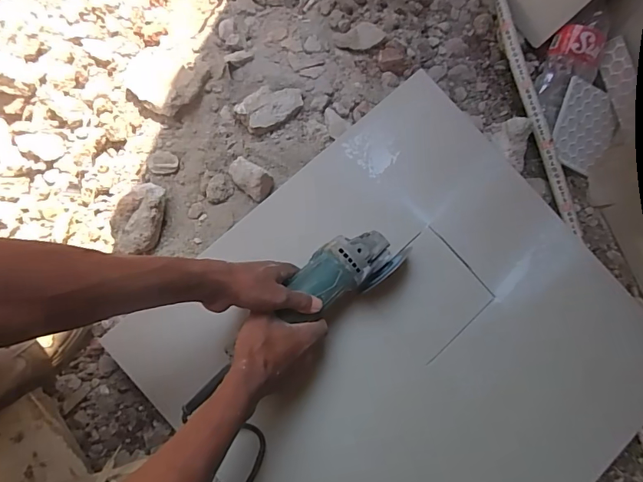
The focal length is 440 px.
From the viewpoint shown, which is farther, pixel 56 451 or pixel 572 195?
pixel 572 195

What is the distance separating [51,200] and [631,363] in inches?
35.29

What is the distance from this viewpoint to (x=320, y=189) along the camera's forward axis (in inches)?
24.73

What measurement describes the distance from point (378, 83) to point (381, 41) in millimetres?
65

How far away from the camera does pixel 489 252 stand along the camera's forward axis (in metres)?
0.632

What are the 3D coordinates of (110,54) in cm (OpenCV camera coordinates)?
(-34.4, -30.4, 70.9)

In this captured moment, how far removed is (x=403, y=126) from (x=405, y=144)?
0.028 m

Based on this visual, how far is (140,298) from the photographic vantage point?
15.08 inches

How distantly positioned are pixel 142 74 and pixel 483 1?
567 mm

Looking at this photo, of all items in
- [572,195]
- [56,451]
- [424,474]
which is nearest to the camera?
[56,451]

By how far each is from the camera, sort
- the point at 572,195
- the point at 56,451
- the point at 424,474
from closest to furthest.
the point at 56,451
the point at 424,474
the point at 572,195

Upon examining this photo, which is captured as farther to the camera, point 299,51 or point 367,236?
point 299,51

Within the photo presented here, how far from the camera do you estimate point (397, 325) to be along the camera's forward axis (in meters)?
0.634

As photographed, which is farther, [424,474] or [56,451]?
[424,474]

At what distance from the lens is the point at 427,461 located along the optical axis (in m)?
0.625

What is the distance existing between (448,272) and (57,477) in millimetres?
571

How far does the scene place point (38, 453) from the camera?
541 millimetres

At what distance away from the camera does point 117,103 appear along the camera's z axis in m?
0.682

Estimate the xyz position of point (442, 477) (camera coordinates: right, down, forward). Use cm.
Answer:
(16.9, 33.0, 60.8)

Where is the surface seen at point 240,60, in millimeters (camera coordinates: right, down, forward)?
(-124, -276, 665)

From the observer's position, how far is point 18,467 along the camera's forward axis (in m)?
0.533

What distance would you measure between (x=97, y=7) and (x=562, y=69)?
2.515 ft

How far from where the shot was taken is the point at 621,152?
26.66 inches
